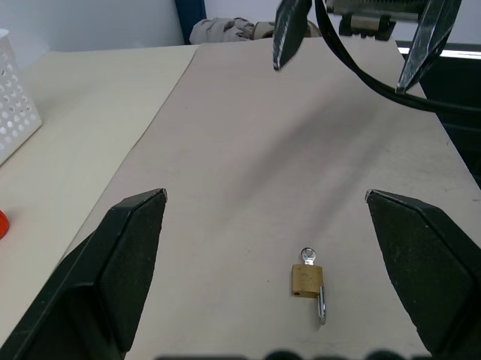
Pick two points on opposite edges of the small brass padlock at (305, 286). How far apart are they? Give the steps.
Physical size ≈ 2.3 cm
Edge pixels: (293, 287), (323, 285)
Apparent size = sqrt((323 - 293)^2 + (287 - 285)^2) = 30 px
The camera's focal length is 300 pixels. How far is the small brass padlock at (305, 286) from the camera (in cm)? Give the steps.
Distance from the camera = focal length * physical size / apparent size = 300 * 2.3 / 30 = 23.0 cm
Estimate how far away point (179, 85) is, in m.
0.518
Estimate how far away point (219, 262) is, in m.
0.250
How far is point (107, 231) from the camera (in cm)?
6.8
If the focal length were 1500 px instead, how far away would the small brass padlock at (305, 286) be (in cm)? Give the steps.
Distance from the camera = focal length * physical size / apparent size = 1500 * 2.3 / 30 = 115.0 cm
